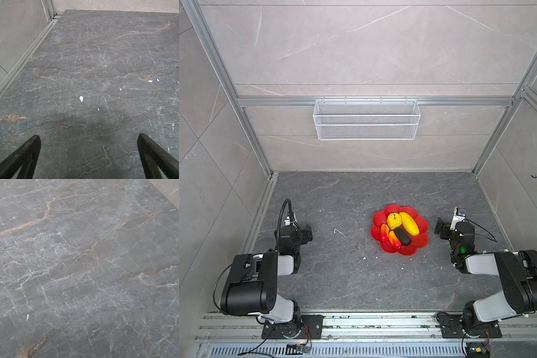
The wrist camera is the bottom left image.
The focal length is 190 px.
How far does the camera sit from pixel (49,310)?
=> The distance from the camera to pixel (49,310) is 196 mm.
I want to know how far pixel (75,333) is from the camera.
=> Pixel (75,333) appears at a camera distance of 186 mm.
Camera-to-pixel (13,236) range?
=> From the look of it, pixel (13,236) is 255 mm from the camera.
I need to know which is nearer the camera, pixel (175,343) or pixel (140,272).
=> For pixel (175,343) versus pixel (140,272), closer to the camera is pixel (175,343).
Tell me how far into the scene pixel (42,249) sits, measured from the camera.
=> From where the picture was taken, pixel (42,249) is about 248 mm away.
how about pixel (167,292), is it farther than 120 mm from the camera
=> yes
